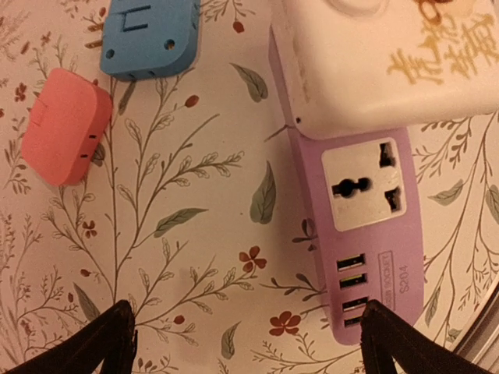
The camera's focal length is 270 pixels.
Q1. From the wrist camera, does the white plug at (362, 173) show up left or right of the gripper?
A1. right

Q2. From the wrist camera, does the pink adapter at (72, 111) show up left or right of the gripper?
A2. left

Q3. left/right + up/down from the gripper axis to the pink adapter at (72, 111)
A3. 10.0cm left and 7.1cm up

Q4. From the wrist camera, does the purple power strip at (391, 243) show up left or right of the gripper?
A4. right

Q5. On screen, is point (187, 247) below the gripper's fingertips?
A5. no

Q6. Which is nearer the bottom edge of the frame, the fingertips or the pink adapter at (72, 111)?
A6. the fingertips

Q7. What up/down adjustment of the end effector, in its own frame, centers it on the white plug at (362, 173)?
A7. 4.8cm up

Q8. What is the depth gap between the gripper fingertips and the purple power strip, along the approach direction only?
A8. roughly 2.0cm

